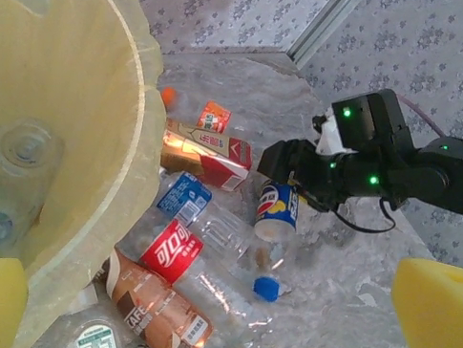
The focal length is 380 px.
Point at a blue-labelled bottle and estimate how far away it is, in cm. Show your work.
Position in the image: (278, 208)
Edge pixels: (264, 298), (286, 184)
Size in the image = √((286 - 264)² + (298 - 184)²) = 116 px
True size ≈ 15.3 cm
Depth = focal length · true size / size in the image = 380 · 15.3 / 116 = 50.1 cm
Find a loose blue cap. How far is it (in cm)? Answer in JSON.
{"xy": [266, 288], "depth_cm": 45.6}
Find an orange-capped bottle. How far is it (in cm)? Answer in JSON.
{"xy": [215, 116], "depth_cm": 56.9}
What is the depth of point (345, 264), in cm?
58.6
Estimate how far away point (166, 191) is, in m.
0.45
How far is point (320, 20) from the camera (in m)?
0.86
